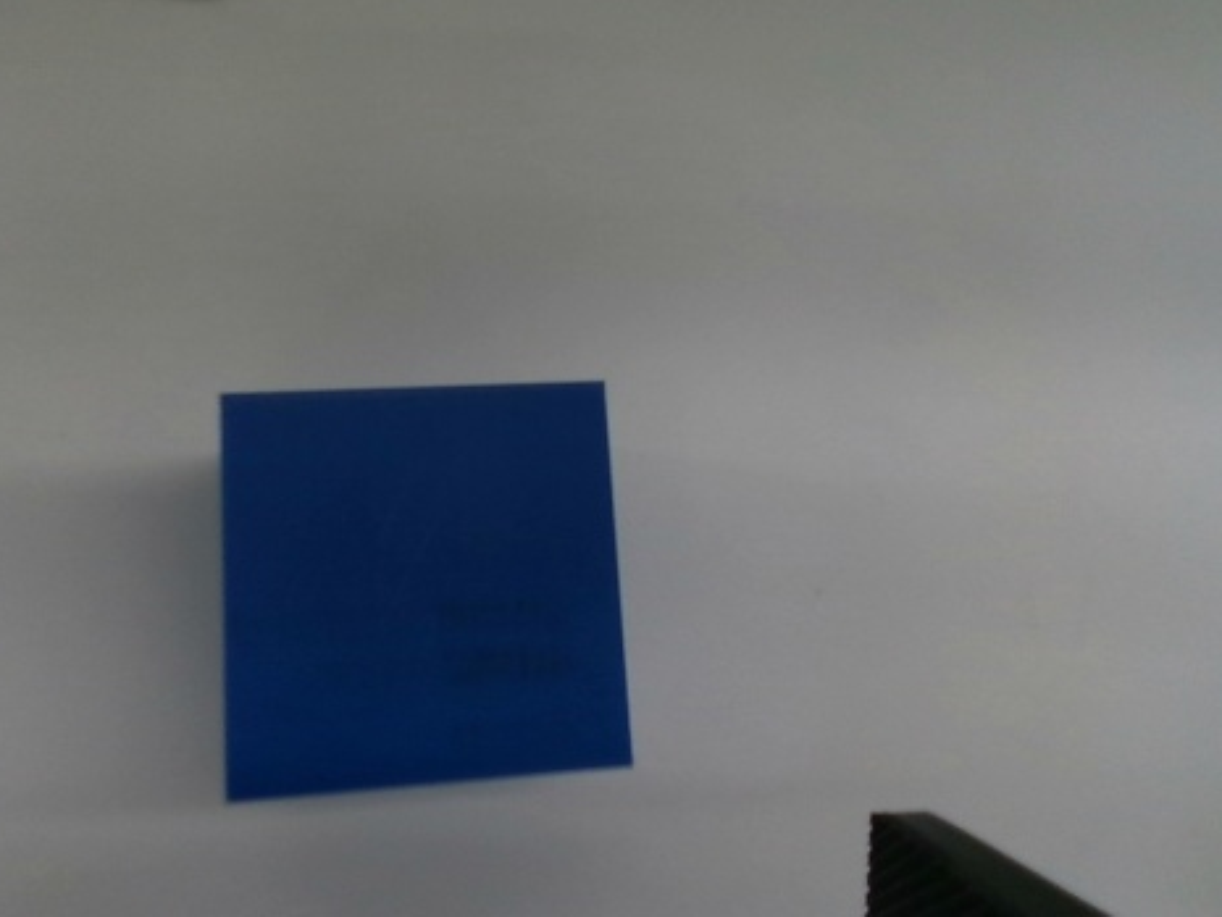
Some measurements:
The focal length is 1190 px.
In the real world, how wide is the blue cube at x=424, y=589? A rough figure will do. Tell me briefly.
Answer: 5 cm wide.
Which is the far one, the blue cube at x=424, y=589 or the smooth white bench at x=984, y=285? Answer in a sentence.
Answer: The smooth white bench, it's more distant.
